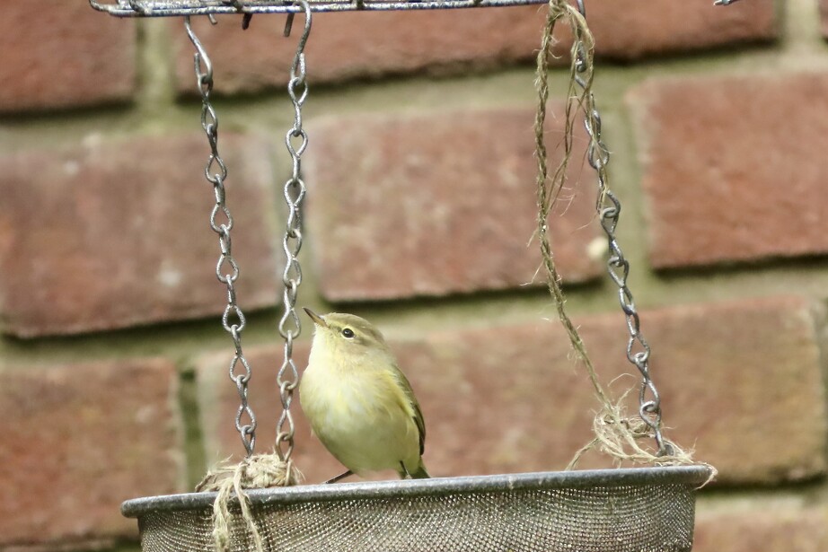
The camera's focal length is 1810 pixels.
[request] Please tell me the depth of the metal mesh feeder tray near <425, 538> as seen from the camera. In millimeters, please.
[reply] That's 489 millimeters.
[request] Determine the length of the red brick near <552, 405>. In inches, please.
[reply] My estimate is 9.0 inches.
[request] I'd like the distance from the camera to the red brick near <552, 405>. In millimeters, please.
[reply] Roughly 673 millimeters from the viewpoint.
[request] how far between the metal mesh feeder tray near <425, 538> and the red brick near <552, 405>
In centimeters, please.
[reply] Looks like 19.2 centimeters.
